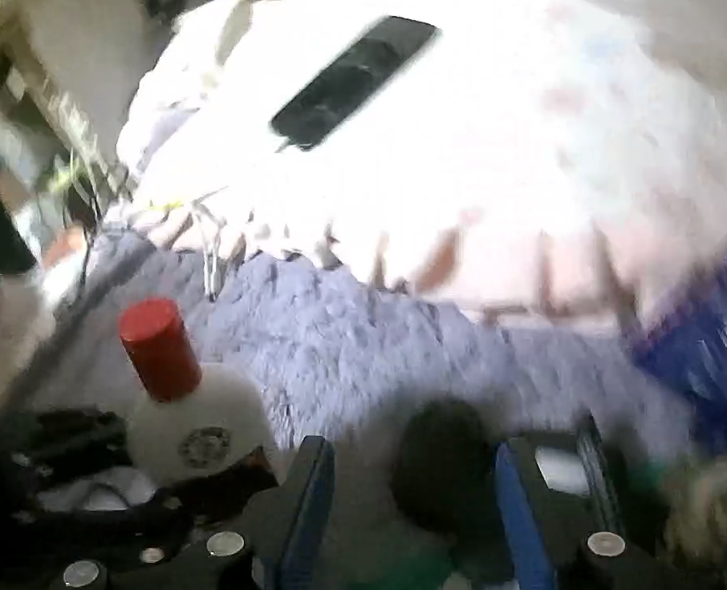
Which is farther from the spot the photo was taken from, the surface at (x=498, y=577) or the surface at (x=103, y=236)?
=> the surface at (x=103, y=236)
Which is farther from the spot the photo was taken from, the surface at (x=138, y=288) or the surface at (x=623, y=533)?
=> the surface at (x=138, y=288)
Which is farther from the spot the photo was taken from, the surface at (x=98, y=377) or the surface at (x=574, y=333)?
=> the surface at (x=98, y=377)
What's the camera depth reading for the surface at (x=640, y=394)?
=> 7.4 inches
How far is the surface at (x=103, y=236) from the surface at (x=623, y=533)?
=> 23.4 inches
